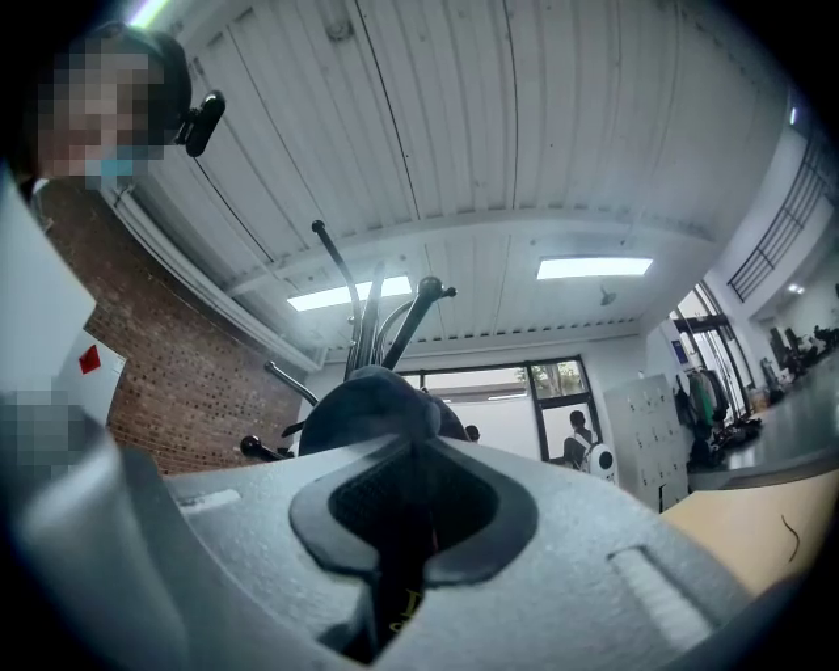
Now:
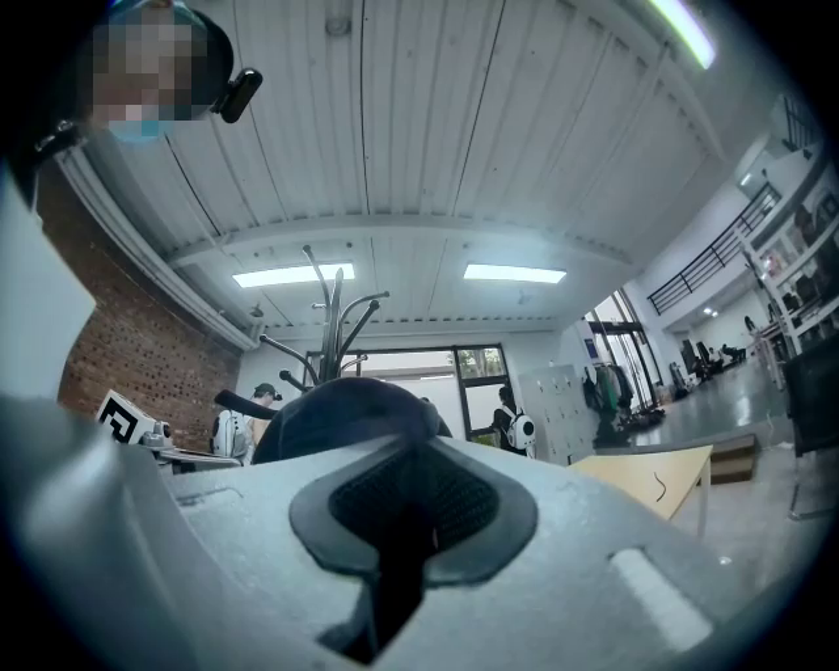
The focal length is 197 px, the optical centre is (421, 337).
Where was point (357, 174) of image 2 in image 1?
[399, 178]
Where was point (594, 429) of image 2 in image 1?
[688, 450]
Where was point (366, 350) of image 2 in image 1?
[429, 370]
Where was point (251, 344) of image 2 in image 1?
[314, 366]
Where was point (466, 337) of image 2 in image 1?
[539, 350]
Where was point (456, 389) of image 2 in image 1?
[531, 412]
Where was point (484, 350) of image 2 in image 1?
[559, 364]
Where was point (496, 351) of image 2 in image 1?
[573, 365]
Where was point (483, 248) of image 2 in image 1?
[552, 242]
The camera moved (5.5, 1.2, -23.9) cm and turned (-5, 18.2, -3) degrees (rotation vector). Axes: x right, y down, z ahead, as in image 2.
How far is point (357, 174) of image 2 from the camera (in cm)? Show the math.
Same point in image 1: (399, 178)
Lens distortion: too large to triangulate
Estimated depth ≈ 117.0 cm
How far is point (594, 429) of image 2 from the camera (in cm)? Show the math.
Same point in image 1: (688, 450)
Lens distortion: too large to triangulate
Estimated depth ≈ 256.0 cm
